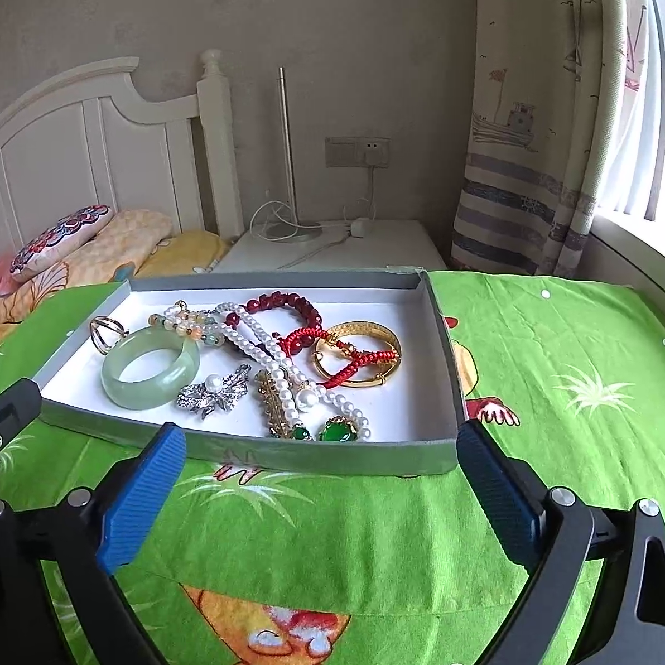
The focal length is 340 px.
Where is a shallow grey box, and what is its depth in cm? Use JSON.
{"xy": [424, 455], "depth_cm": 14.6}
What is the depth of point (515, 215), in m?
0.584
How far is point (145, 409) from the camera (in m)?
0.203
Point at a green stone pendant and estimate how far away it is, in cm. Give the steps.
Location: (340, 430)
Edges: (322, 428), (356, 428)
Size in the image = 356 − 322 = 34 px
Real size ≈ 1.9 cm
Distance = focal length × real size / size in the image = 340 × 1.9 / 34 = 19.0 cm
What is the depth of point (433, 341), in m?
0.225
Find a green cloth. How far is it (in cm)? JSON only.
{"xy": [408, 558], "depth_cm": 12.5}
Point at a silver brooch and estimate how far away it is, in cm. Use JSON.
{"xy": [219, 392], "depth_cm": 20.4}
